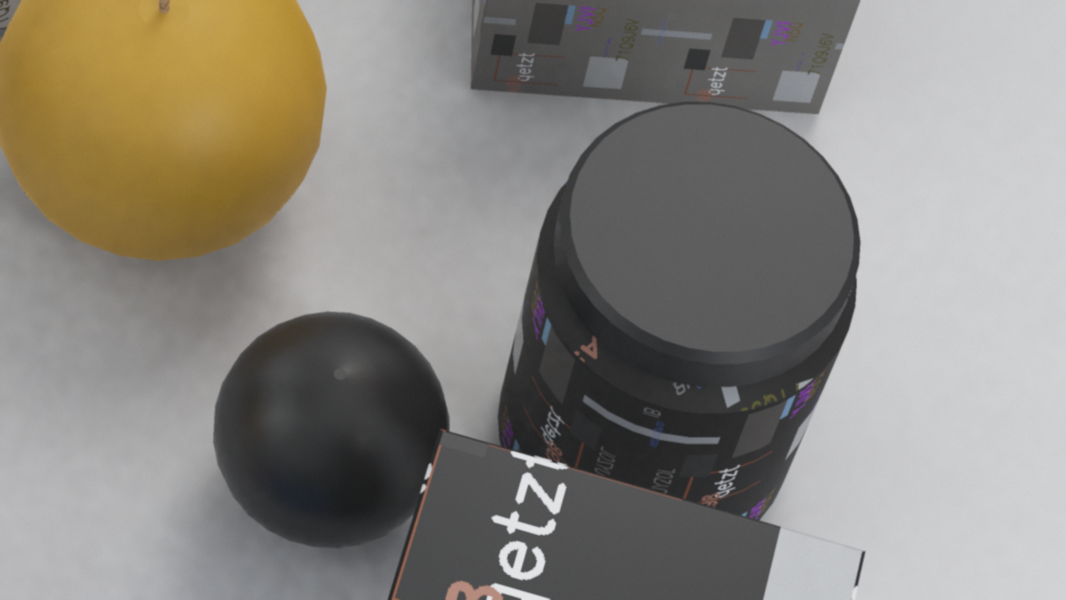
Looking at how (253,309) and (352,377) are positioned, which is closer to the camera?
(352,377)

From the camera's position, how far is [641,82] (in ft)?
2.835

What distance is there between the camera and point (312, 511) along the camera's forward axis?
76.0 cm

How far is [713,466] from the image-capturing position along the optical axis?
756 millimetres

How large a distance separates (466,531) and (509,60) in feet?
0.832

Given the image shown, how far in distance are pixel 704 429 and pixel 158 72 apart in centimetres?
15.6

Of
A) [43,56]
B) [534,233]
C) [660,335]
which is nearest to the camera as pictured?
[660,335]

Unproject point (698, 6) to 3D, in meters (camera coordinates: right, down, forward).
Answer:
(0.042, -0.075, 0.833)

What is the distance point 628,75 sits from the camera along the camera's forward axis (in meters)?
0.861

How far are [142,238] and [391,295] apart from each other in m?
0.074

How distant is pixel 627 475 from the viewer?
0.762 meters

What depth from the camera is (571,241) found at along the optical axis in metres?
0.726

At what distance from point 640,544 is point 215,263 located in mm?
235

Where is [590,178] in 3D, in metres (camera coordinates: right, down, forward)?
(0.013, -0.027, 0.734)

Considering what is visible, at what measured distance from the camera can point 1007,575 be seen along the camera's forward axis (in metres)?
0.817

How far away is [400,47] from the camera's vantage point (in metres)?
0.872

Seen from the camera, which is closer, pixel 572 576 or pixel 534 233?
pixel 572 576

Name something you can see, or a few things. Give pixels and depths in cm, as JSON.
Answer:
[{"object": "ball", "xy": [329, 428], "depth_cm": 75.3}]
